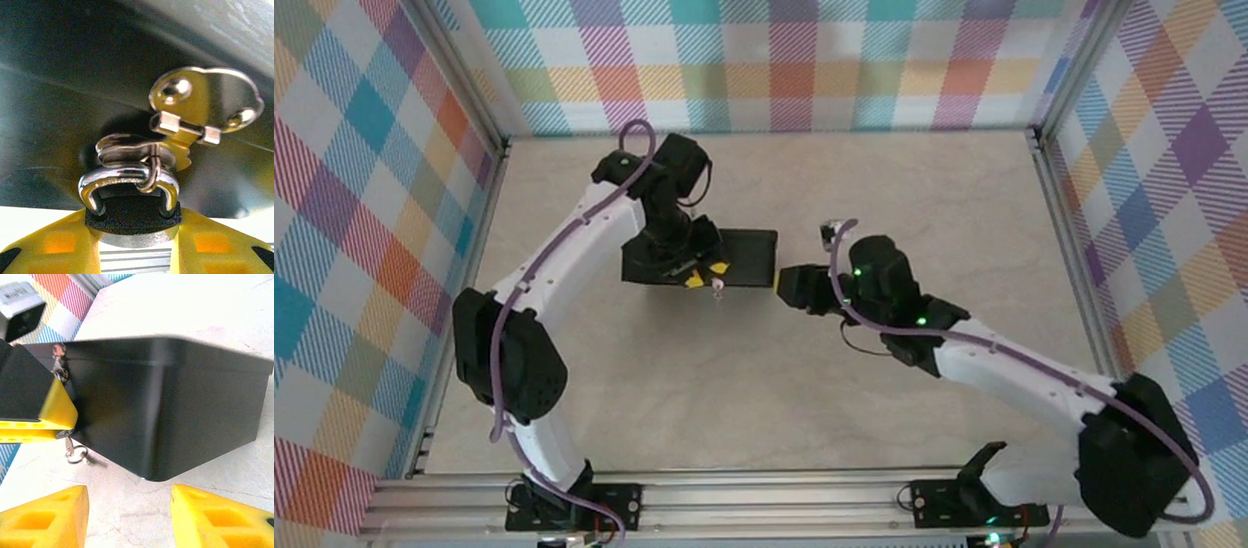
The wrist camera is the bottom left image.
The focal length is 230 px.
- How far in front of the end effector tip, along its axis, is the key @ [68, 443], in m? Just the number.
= 0.092
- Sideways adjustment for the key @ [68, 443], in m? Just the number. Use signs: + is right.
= -0.051
